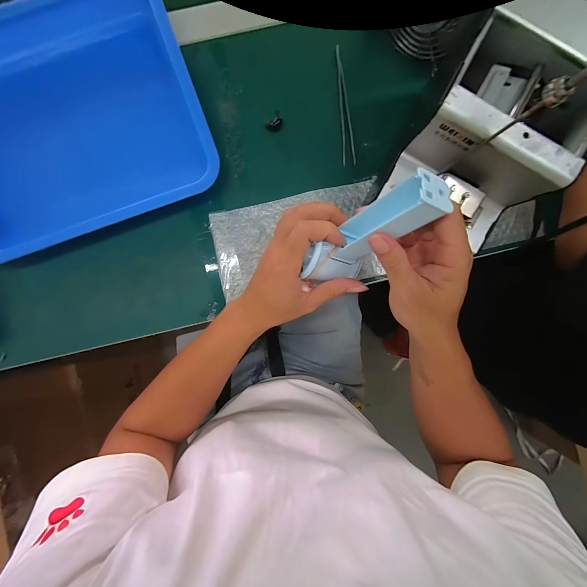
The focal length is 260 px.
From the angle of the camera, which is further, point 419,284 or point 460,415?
point 460,415

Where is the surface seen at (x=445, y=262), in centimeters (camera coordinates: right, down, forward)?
(12.1, -2.5, 20.9)

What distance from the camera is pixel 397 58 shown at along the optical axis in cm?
31.5

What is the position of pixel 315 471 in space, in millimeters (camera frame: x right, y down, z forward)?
(20, 166, 245)

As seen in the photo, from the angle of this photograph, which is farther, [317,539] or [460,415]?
[460,415]

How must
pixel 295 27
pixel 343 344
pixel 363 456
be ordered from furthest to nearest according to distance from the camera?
1. pixel 343 344
2. pixel 295 27
3. pixel 363 456

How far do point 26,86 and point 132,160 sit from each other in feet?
0.459

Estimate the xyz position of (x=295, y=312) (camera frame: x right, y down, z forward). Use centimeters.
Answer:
(0.2, 1.9, 26.5)

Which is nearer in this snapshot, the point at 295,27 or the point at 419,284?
the point at 419,284

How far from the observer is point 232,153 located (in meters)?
0.340

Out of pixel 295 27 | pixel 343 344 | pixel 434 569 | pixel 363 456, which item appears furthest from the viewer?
pixel 343 344

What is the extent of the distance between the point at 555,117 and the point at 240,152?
1.076ft

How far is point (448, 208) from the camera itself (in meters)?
0.175

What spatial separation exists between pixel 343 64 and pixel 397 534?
1.578 ft

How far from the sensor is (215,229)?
13.56 inches

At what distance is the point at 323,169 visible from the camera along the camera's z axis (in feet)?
1.140

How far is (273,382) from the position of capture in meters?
0.397

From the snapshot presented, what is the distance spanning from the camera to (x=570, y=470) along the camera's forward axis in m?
1.127

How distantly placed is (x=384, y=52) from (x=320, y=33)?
0.278 ft

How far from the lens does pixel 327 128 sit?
0.339m

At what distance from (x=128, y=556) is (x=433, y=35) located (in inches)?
21.85

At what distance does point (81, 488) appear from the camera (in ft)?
0.769

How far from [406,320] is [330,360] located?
0.866ft
